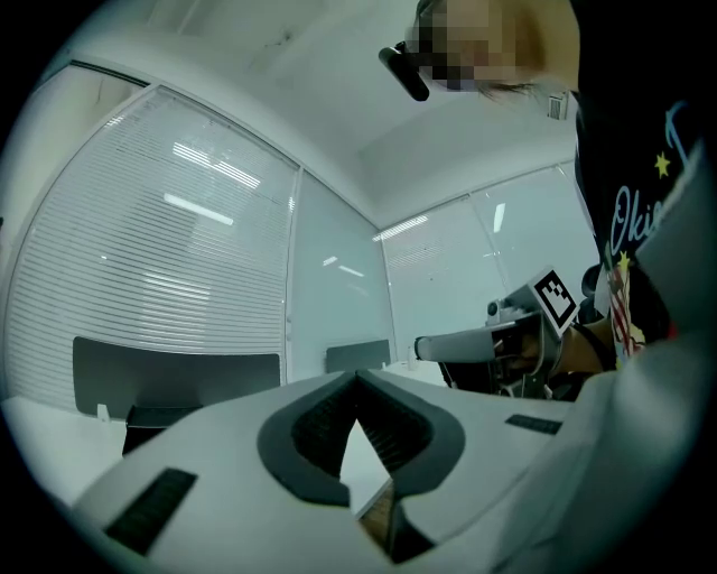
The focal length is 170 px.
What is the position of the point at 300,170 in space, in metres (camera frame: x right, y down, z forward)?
(-0.454, -0.897, 1.164)

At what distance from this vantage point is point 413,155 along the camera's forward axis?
201.9 cm

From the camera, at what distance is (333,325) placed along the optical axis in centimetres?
106.7

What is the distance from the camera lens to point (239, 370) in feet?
1.732

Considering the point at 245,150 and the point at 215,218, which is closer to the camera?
the point at 215,218

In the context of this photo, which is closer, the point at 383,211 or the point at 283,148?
the point at 283,148

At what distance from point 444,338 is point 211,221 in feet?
3.063

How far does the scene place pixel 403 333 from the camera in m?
1.696

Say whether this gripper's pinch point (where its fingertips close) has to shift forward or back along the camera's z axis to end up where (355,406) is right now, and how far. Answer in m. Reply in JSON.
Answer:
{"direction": "back", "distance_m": 0.018}

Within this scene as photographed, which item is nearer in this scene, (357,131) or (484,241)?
(484,241)

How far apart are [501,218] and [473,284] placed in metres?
0.756

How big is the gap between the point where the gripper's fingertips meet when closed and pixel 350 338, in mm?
1105

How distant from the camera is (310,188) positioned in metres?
1.240

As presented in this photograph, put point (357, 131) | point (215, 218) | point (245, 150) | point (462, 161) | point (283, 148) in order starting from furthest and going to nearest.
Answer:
point (357, 131), point (462, 161), point (283, 148), point (245, 150), point (215, 218)

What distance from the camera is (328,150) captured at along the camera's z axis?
1631 millimetres

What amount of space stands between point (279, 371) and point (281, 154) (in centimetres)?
145.5

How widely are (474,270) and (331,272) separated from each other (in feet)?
4.323

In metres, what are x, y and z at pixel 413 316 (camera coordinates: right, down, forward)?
(0.580, 0.346, 1.676)

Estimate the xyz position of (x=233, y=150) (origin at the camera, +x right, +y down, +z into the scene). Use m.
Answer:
(-0.751, -0.802, 0.723)

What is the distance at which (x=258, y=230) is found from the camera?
79.6 cm

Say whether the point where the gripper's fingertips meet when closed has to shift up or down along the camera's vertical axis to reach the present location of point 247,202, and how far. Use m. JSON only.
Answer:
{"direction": "up", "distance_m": 0.492}

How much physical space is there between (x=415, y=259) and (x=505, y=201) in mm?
1183

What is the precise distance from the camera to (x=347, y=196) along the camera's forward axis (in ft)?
5.478

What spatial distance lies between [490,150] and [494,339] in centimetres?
261.8

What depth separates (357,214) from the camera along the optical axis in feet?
5.864

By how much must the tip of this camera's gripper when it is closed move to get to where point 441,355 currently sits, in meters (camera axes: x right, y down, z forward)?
(0.074, 0.017, 0.037)

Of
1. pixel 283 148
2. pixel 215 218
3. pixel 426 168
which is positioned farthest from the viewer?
pixel 426 168
